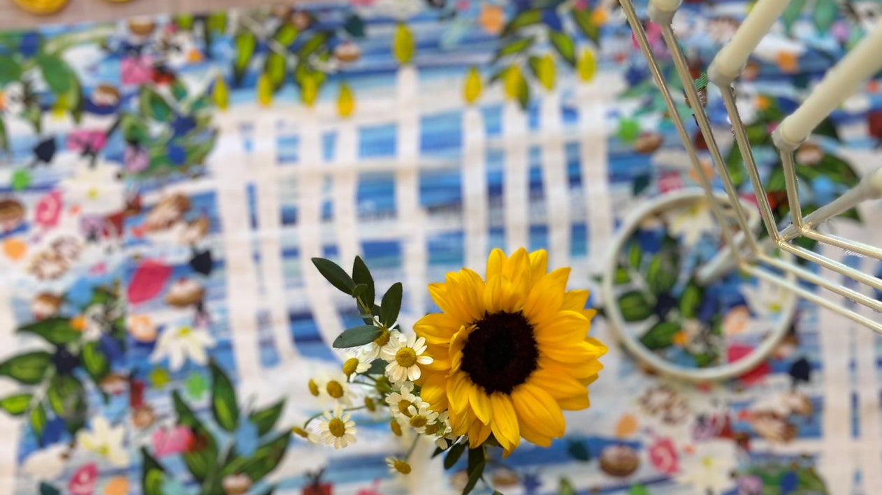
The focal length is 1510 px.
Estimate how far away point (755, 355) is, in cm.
101.3
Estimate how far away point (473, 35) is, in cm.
104.7
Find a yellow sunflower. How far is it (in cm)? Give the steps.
Pixel: (509, 352)
Opposite edges: (504, 446), (517, 249)
Apparent size = √((517 - 504)² + (446 - 249)²) = 197 px
True size ≈ 9.9 cm
Distance from the camera = focal length · true size / apparent size = 1510 · 9.9 / 197 = 75.9 cm
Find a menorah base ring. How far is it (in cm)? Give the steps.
Pixel: (713, 266)
Opposite edges: (632, 208), (742, 373)
Apparent size = √((742 - 632)² + (373 - 208)²) = 198 px
True size ≈ 13.5 cm
Distance from the camera = focal length · true size / apparent size = 1510 · 13.5 / 198 = 103.0 cm
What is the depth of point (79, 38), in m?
1.03
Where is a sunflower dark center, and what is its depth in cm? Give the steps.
Pixel: (501, 352)
Opposite edges: (486, 392), (514, 314)
Apparent size = √((514 - 486)² + (392 - 314)²) = 83 px
True size ≈ 4.2 cm
Distance from the camera = focal length · true size / apparent size = 1510 · 4.2 / 83 = 76.4 cm
